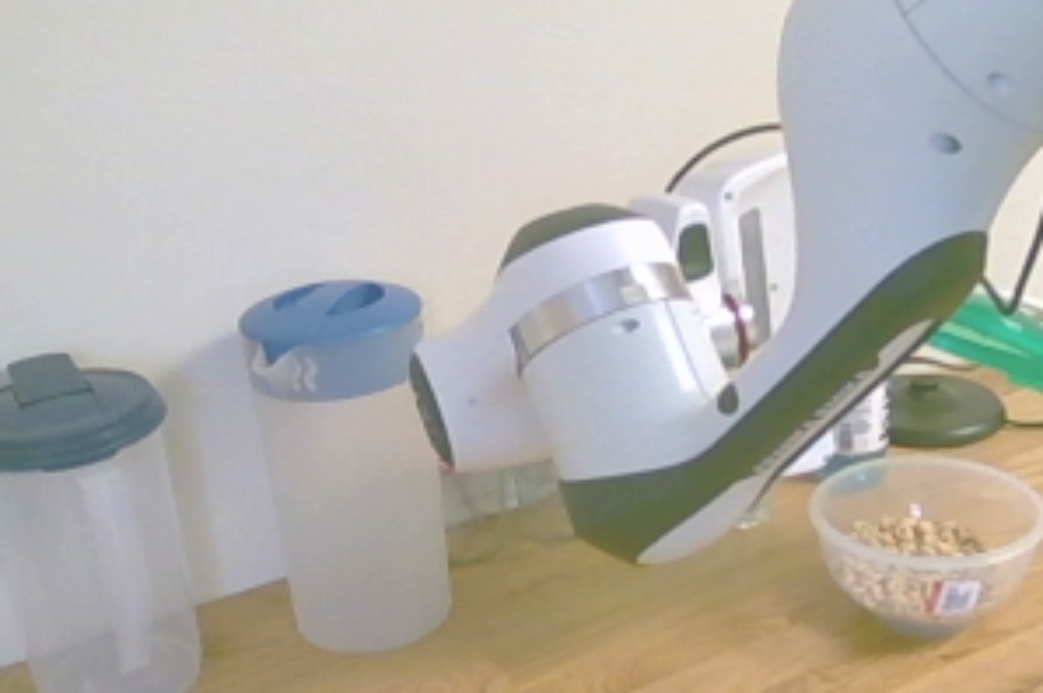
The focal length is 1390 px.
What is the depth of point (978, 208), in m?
0.531
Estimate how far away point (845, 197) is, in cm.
52.7
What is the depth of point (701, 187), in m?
0.799
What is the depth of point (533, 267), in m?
0.680
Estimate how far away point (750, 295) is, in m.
0.822
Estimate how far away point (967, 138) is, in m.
0.499
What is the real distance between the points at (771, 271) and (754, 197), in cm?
4.6
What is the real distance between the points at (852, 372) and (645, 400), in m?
0.117
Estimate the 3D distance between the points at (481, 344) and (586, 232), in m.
0.084
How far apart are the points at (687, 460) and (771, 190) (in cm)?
23.9
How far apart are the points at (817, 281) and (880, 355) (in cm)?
4.3
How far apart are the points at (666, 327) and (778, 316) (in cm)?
18.3
